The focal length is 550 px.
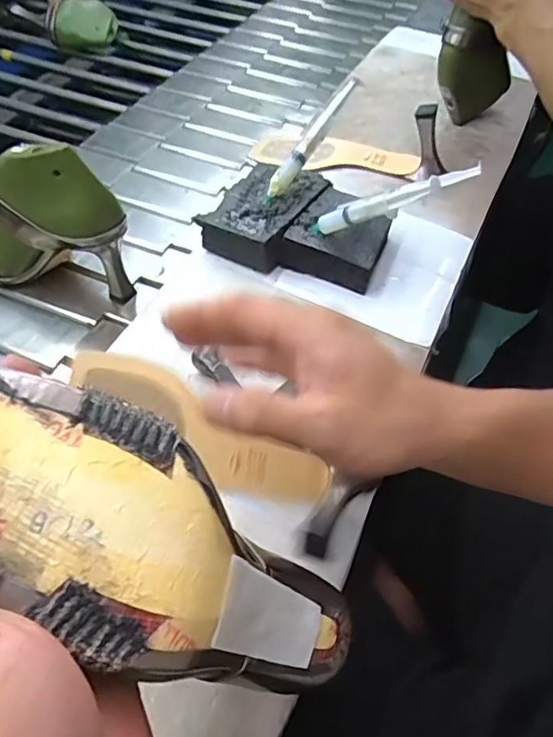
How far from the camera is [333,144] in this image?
0.69 m

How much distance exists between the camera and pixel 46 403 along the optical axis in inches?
7.41

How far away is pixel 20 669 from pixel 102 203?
455 millimetres

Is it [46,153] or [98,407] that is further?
[46,153]

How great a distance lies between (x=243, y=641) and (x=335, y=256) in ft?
1.21

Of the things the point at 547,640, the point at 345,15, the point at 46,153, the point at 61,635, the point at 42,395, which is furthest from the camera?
the point at 345,15

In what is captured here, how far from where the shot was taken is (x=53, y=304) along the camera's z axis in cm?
60.7

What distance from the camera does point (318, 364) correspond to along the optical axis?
267 mm

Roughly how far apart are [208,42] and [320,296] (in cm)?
72.5

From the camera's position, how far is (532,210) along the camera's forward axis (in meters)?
0.81

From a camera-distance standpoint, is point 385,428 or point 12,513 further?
point 385,428

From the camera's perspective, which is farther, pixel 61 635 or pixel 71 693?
pixel 61 635

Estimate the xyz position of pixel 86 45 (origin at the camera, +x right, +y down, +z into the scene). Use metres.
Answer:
(-0.305, -0.521, 0.983)

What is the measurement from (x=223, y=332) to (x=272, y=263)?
23.1cm

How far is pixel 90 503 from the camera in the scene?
0.18m

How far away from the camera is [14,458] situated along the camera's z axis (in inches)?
6.96

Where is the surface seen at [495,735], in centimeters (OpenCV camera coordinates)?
(16.1, 27.0, 36.9)

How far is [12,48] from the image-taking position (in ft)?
3.37

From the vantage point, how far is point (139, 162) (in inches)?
30.60

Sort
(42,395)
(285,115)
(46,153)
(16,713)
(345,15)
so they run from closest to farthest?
(16,713)
(42,395)
(46,153)
(285,115)
(345,15)

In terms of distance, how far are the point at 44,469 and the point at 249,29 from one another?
1118 mm

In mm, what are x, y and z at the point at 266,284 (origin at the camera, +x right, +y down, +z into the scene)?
(-8, -78, 533)

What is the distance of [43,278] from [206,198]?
0.738ft
